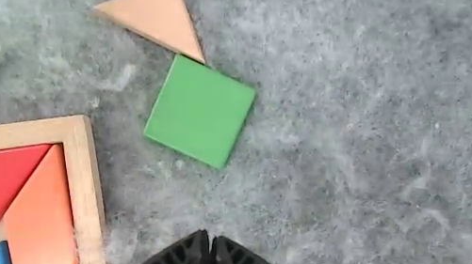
Quick check: width of the green square?
[A] 22 millimetres [B] 36 millimetres
Answer: B
Distance between the tan triangle at (154, 11) and the green square at (202, 107) please
[A] 42 millimetres [B] 79 millimetres
Answer: A
Depth to the green square, please.
[A] 95 millimetres [B] 315 millimetres [C] 173 millimetres
Answer: C
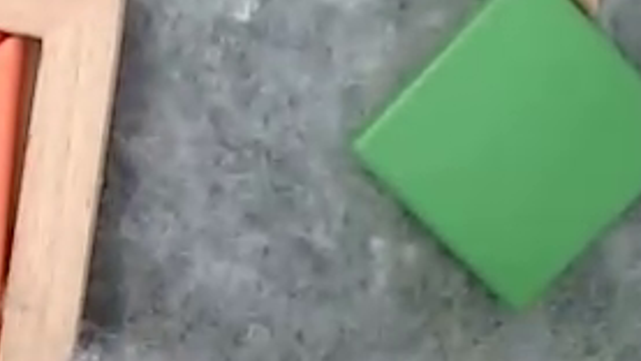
Depth to the green square, please.
[A] 96 millimetres [B] 149 millimetres
Answer: B
